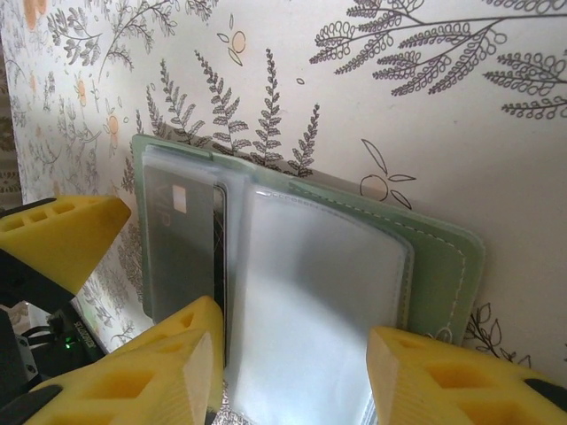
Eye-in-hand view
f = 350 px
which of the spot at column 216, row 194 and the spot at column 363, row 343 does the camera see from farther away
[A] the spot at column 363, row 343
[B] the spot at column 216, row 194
[B] the spot at column 216, row 194
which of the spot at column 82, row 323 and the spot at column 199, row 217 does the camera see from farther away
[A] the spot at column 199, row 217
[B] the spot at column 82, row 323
[B] the spot at column 82, row 323
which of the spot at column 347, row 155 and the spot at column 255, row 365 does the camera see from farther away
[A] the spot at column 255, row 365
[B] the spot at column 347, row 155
[A] the spot at column 255, row 365
